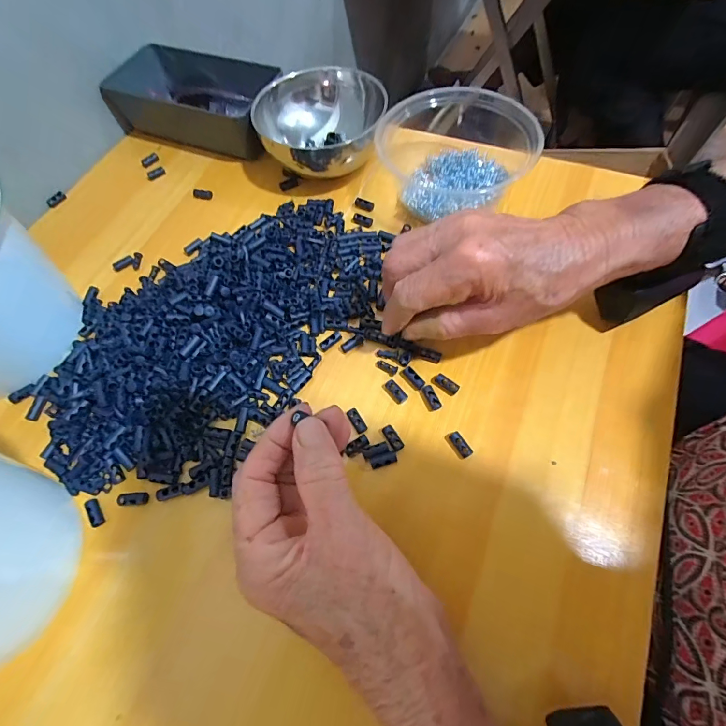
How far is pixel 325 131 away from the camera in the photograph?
40.2 cm

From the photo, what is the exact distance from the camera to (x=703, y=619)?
0.227 meters

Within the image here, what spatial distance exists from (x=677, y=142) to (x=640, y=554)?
2.876 ft

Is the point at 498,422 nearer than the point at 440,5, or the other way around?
the point at 498,422

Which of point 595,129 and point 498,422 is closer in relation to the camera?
point 498,422

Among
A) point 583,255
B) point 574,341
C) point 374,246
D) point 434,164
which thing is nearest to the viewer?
point 583,255

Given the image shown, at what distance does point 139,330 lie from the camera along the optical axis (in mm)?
295

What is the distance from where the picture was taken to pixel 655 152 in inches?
30.67

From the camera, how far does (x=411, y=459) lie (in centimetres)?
26.5

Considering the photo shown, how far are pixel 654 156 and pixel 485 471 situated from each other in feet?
2.888

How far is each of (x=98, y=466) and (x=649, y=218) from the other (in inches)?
15.24

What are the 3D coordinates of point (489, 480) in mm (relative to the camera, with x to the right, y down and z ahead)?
(84, 78, 256)

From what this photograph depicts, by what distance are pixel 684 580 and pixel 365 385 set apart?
0.784 ft

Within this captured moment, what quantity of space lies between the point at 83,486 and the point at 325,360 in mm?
190

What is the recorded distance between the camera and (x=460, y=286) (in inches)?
8.55

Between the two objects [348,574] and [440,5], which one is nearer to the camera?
[348,574]

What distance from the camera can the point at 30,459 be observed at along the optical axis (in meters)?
0.279

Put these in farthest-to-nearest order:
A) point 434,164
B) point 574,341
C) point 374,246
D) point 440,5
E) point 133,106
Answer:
point 440,5, point 133,106, point 434,164, point 374,246, point 574,341

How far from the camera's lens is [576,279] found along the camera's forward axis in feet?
0.729

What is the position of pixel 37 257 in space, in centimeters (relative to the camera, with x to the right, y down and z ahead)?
(-25.7, -8.3, 30.5)

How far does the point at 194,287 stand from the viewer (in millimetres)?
311

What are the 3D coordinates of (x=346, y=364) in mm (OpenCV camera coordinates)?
(-13, 1, 306)

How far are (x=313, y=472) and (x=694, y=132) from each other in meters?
0.987
